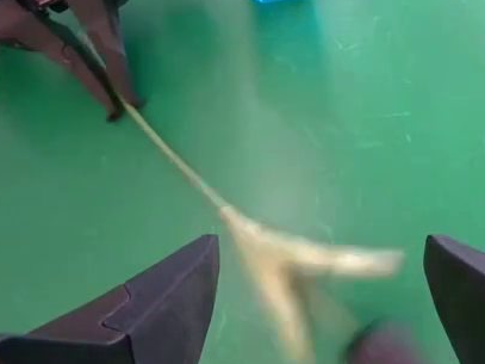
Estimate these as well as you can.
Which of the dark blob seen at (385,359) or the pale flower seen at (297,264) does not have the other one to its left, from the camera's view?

the pale flower

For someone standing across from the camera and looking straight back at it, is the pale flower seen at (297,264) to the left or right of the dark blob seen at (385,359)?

right

